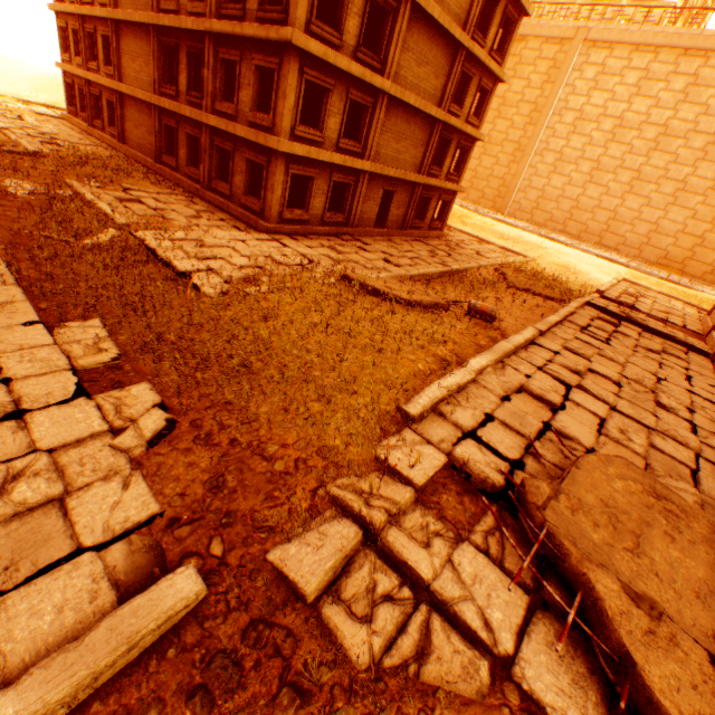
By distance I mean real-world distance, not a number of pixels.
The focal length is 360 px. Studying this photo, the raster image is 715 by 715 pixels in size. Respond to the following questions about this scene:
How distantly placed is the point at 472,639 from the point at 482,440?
290 cm

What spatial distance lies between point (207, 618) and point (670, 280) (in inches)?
1508

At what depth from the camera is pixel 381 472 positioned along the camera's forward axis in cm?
491

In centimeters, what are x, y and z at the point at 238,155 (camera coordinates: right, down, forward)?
(-506, -858, 1521)

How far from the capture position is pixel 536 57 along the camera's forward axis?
130ft

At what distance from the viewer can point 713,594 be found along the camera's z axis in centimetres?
383

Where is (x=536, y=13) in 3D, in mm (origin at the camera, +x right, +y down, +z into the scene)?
(23103, -44263, 46062)

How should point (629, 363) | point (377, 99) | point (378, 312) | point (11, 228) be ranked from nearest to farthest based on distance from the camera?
point (378, 312) < point (11, 228) < point (629, 363) < point (377, 99)

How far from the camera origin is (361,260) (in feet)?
48.6

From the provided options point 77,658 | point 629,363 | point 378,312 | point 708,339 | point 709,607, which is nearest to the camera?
point 77,658

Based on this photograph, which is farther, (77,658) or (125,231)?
(125,231)

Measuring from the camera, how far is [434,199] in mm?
22938

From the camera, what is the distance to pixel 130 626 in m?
3.27

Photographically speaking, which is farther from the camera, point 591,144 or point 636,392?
point 591,144

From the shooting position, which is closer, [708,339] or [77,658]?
[77,658]

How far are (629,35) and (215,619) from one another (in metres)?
53.3

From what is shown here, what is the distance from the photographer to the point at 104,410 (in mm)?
5398

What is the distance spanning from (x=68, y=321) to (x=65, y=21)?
29.6 m

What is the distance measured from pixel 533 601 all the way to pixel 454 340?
5.64m

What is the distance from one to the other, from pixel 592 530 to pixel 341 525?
2954 mm

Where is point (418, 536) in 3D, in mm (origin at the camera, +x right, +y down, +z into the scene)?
(705, 2077, 4141)

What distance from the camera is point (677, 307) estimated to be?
76.2 feet

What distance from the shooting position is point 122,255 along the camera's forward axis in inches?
380
